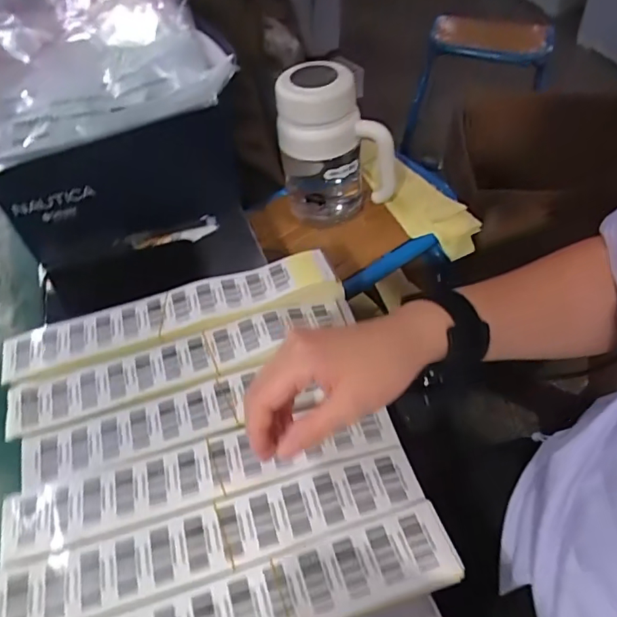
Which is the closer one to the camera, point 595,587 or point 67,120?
point 595,587

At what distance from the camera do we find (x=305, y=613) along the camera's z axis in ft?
1.104

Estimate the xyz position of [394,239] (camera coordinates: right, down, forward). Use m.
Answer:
(0.108, -0.086, 0.643)

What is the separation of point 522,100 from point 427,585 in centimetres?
118.4

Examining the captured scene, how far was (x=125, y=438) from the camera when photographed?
0.435 metres

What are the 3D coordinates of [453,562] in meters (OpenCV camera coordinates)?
(0.100, 0.175, 0.352)

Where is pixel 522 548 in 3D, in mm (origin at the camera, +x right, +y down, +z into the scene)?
(164, 185, 393)

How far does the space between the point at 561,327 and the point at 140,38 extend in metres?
0.620

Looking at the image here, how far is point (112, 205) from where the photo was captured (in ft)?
1.811

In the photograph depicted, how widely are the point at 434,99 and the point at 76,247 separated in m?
1.143

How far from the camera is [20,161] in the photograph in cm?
48.9

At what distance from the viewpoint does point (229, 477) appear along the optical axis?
0.403m

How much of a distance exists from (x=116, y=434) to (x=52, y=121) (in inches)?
15.59

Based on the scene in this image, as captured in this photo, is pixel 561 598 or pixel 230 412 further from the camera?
pixel 230 412

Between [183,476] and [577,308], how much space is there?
334mm

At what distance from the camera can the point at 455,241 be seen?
64.4 centimetres

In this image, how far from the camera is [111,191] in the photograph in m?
0.539

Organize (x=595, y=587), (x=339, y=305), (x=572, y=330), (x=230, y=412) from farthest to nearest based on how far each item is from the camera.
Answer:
(x=339, y=305) > (x=230, y=412) > (x=572, y=330) > (x=595, y=587)

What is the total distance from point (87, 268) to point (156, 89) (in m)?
0.235

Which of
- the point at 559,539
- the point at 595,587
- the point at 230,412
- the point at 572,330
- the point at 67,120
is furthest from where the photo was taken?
the point at 67,120

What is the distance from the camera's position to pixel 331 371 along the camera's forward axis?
1.088 ft

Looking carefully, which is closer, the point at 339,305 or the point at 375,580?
the point at 375,580

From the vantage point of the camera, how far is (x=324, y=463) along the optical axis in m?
0.406
